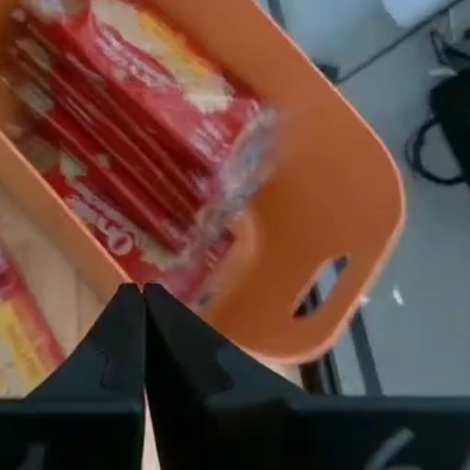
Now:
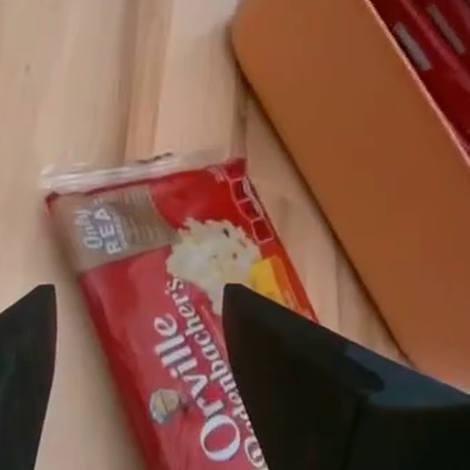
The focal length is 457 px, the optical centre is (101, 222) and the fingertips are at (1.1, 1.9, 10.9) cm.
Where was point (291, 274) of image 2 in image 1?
[31, 306]
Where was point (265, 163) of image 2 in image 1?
[5, 219]
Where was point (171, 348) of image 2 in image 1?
out of view
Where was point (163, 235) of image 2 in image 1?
out of view
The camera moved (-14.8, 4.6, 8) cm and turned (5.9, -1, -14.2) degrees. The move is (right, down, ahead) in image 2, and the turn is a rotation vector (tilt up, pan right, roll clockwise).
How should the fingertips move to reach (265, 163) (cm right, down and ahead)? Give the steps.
Same point in image 1: (5, 219)
Lens distortion: small
Without the rotation = (5, 219) rotated by (-5.9, 1, 14.2) degrees = (11, 243)
Disparity in x = 11 − 265 = -254 px
Pixels from centre = 11 − 101 = -90 px
Depth = (focal length × move right − pixels from centre × move ahead) / disparity = (457 × (-14.8) − (-90) × 8) / (-254) = (-6763.6 − (-720)) / (-254) = -6043.6 / (-254) = 23.8 cm
Right of the camera = (x − centre x) × depth / focal length = (265 − 101) × 23.8 / 457 = 8.5 cm
Down from the camera = (y − centre y) × depth / focal length = (163 − 222) × 23.8 / 457 = -3.1 cm
Offset = (right, down, depth) − fingertips = (8.5, -3.1, 23.8) − (1.1, 1.9, 10.9) = (7.4, -5.0, 12.9) cm
Between the fingers? no
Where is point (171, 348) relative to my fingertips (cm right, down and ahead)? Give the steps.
Same point in image 1: out of view, so can't triangulate
Depth by eye ≈ 16.5 cm
Right of the camera = (x − centre x) × depth / focal length = (171 − 101) × 16.5 / 457 = 2.5 cm
Down from the camera = (y − centre y) × depth / focal length = (348 − 222) × 16.5 / 457 = 4.5 cm
Offset = (right, down, depth) − fingertips = (2.5, 4.5, 16.5) − (1.1, 1.9, 10.9) = (1.4, 2.6, 5.6) cm
Between the fingers? no
